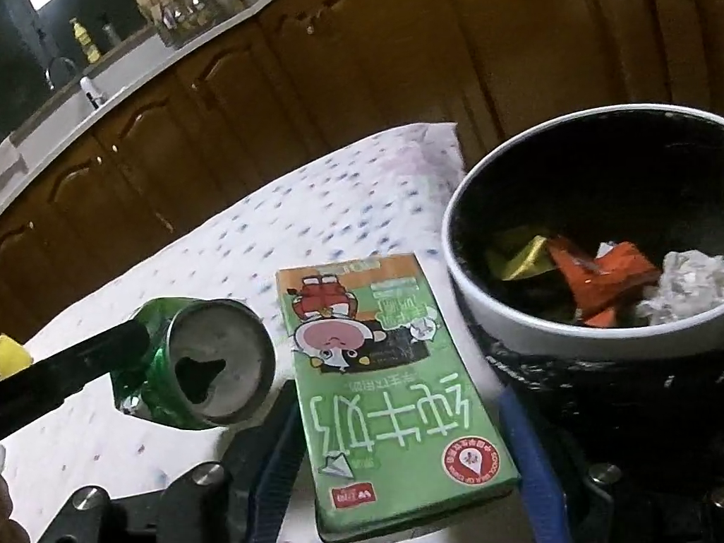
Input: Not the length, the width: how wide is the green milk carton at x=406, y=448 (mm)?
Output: about 44 millimeters
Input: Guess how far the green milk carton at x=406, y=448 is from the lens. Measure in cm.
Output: about 9.8 centimeters
